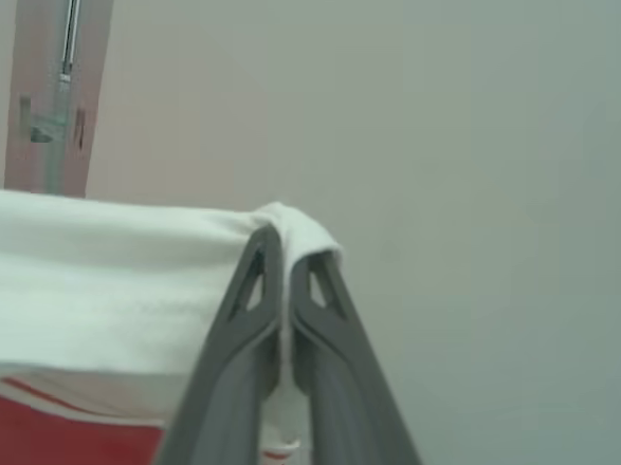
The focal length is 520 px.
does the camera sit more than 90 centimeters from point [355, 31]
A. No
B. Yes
A. No

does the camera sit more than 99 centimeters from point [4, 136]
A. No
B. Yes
A. No

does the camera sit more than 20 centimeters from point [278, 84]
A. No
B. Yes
B. Yes

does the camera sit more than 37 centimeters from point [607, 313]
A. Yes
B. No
A. Yes

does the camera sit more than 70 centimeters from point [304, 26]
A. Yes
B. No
B. No

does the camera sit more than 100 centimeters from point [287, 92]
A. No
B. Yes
A. No

